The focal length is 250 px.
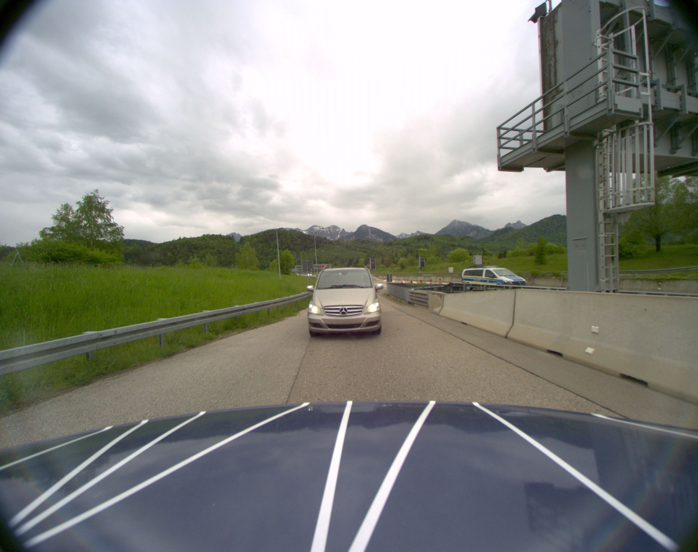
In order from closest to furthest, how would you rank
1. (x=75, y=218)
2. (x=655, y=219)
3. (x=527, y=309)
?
(x=527, y=309)
(x=75, y=218)
(x=655, y=219)

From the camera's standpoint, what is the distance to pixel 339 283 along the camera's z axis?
28.0 ft

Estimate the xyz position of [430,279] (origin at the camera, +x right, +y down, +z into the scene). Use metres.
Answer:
(12.71, 0.13, 38.92)

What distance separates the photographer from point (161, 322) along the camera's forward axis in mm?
7583

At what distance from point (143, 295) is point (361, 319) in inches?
335

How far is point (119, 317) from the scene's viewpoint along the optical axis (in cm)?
694

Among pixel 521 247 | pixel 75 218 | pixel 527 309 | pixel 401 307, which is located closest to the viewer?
pixel 527 309

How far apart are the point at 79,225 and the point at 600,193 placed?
4560 cm

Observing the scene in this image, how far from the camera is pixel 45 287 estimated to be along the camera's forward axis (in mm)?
7185

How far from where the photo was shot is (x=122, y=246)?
33.3 meters

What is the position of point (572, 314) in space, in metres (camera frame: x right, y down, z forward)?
(3.83, 0.62, 4.22)

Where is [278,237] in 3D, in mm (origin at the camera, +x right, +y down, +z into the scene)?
(-7936, -4562, 27038)

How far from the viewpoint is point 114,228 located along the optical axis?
32180 millimetres

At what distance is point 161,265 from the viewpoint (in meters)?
29.5

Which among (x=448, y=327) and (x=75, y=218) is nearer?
(x=448, y=327)

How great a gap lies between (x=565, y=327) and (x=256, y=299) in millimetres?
13147

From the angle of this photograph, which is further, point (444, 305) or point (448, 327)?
point (444, 305)

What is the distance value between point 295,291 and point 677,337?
1770cm

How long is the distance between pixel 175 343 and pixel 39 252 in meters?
16.7

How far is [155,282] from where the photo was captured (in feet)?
39.0

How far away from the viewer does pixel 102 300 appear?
24.2 ft

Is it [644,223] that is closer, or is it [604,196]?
[604,196]

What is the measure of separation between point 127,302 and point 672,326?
40.2 ft
